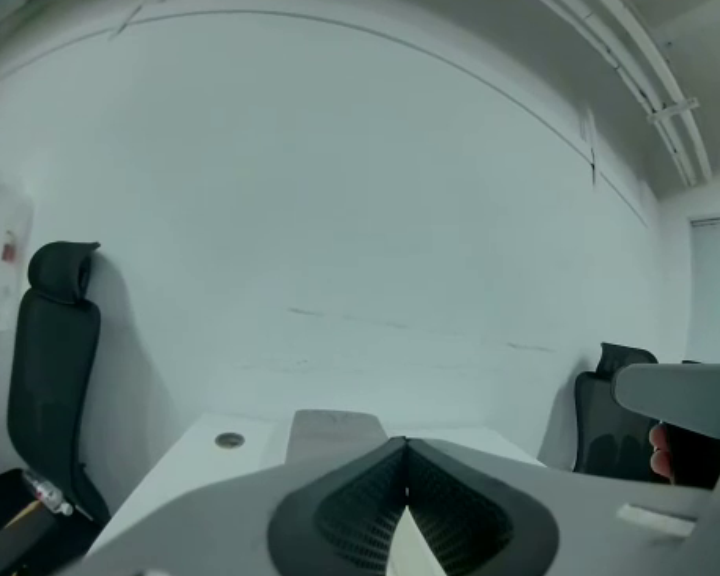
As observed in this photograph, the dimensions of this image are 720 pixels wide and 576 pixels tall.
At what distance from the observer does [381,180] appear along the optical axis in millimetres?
697

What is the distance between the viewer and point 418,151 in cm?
72.6

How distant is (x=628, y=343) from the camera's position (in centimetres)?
88.6

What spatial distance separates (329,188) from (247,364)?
52.7 centimetres

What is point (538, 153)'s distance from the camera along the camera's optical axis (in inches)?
32.95

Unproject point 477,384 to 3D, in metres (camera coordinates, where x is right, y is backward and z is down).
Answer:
(0.390, -0.689, 0.325)

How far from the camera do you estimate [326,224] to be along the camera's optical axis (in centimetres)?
66.2

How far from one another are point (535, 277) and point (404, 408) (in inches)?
27.62

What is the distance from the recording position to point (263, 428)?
547 millimetres

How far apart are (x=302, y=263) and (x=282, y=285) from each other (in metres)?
0.08

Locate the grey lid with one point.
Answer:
(332, 427)

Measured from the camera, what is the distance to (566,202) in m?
0.84

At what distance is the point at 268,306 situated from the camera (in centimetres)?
62.3

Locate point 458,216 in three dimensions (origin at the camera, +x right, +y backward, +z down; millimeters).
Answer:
(314, -732, -245)

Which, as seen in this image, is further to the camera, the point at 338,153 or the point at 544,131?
the point at 544,131

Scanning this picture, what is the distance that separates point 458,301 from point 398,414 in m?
0.41

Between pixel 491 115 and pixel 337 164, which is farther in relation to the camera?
pixel 491 115

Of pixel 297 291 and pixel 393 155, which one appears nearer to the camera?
pixel 297 291
